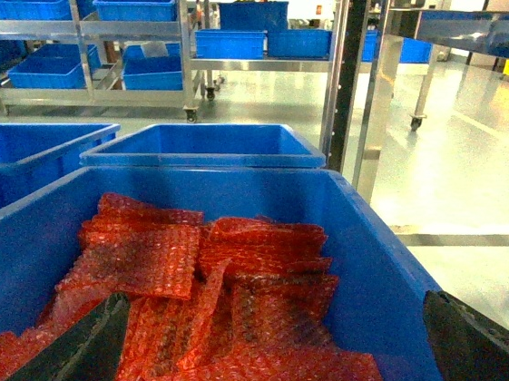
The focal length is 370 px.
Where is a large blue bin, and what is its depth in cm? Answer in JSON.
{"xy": [259, 145], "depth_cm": 95.1}
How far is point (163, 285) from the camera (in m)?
0.35
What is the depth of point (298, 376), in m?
0.24
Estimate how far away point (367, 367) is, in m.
0.26
